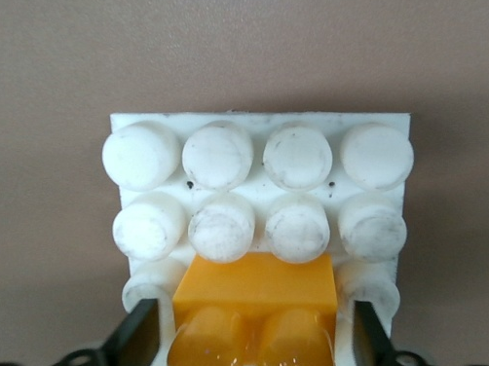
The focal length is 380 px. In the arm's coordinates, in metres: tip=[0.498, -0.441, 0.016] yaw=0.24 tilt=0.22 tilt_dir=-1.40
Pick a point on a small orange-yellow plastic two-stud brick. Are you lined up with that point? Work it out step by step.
Small orange-yellow plastic two-stud brick: at (261, 311)
Where the gripper would land: (256, 313)
Gap right in the image ≈ 0.003 m
Gap up in the image ≈ 0.018 m
Image right, in the arm's axes = (cos(yaw), sin(yaw)) = (cos(0.24), sin(0.24)) = (0.971, 0.238)
Image up, in the arm's axes = (-sin(yaw), cos(yaw)) = (-0.238, 0.971)
Move = gap right * image right + gap up * image up = 0.003 * (0.971, 0.238) + 0.018 * (-0.238, 0.971) = (-0.001, 0.018) m
Goal = tip + move = (0.498, -0.441) + (-0.001, 0.018) = (0.497, -0.423) m
Distance to move = sqrt((-0.001)^2 + 0.018^2) = 0.018 m
Lined up (within 0.02 m)? 0.018 < 0.02, so yes
